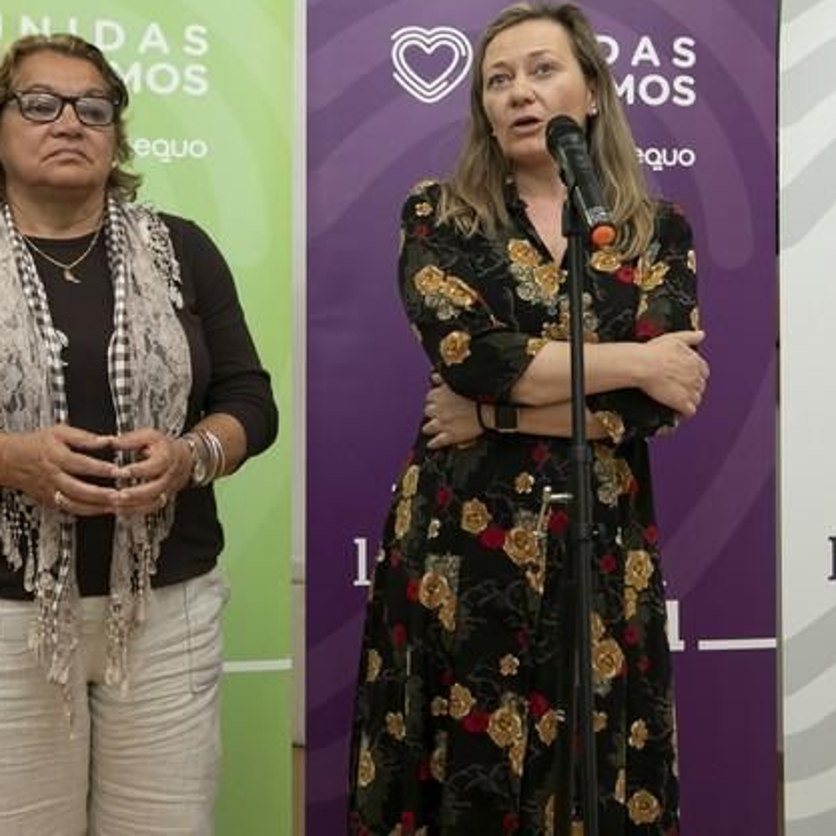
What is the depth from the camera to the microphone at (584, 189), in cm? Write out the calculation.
Opposite edges: (559, 116), (599, 247)
Actual span across the line of sight: about 16.9 cm
Span in the image = sqrt((599 - 559)^2 + (247 - 116)^2) = 137 px
Focal length: about 1260 px
Depth = focal length * actual span / span in the image = 1260 * 16.9 / 137 = 155.4 cm
